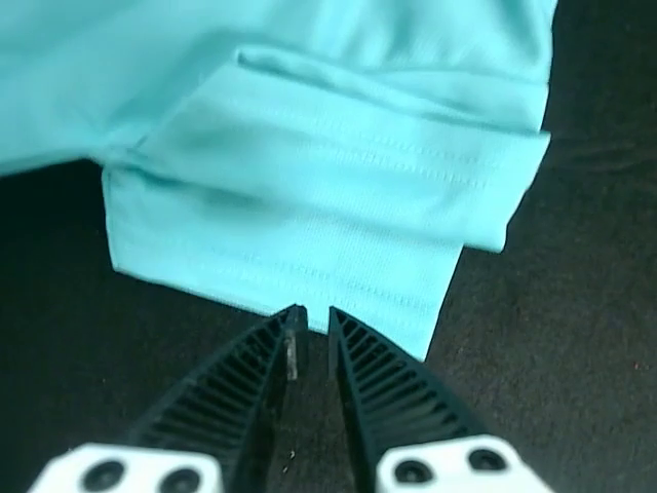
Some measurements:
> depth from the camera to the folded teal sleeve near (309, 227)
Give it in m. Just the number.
0.162
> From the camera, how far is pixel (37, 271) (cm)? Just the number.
16.7
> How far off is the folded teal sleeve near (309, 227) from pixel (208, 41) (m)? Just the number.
0.069
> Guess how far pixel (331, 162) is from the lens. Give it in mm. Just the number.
156
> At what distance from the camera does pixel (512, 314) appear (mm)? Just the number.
181
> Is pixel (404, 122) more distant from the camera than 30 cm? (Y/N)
N
